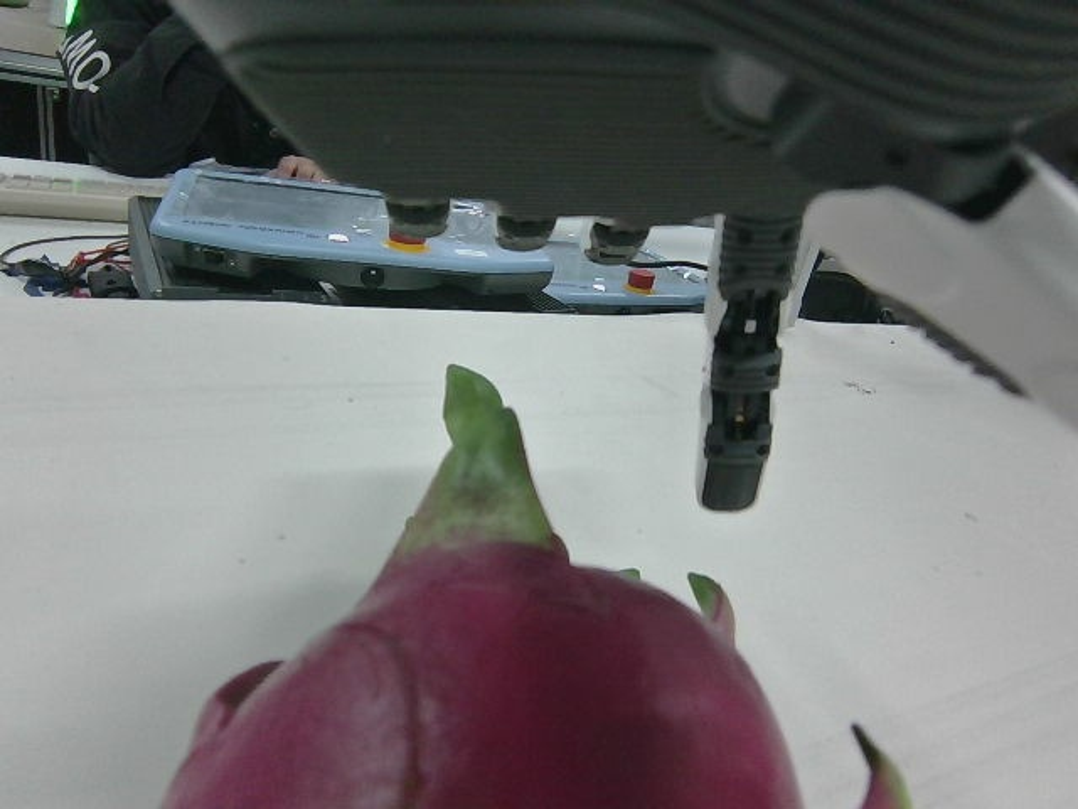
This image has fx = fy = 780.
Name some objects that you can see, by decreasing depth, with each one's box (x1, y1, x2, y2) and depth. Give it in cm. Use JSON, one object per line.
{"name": "white keyboard", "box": [0, 158, 170, 222], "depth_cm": 76.2}
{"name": "pink dragon fruit", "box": [163, 367, 802, 809], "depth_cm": 11.4}

